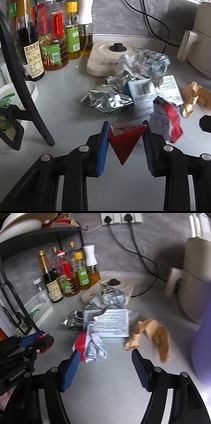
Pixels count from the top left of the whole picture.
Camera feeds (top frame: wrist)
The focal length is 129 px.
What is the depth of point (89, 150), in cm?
7.5
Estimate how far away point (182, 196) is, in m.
0.04
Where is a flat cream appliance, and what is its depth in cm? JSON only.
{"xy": [104, 58], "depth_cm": 34.0}
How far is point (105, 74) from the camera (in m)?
0.30
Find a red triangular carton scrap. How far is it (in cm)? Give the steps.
Pixel: (125, 143)
Opposite edges: (109, 130), (135, 146)
Apparent span = sqrt((135 - 109)^2 + (146 - 130)^2) = 31 px
Real span: about 2.6 cm
Distance from the camera = focal length * real span / apparent span = 129 * 2.6 / 31 = 10.8 cm
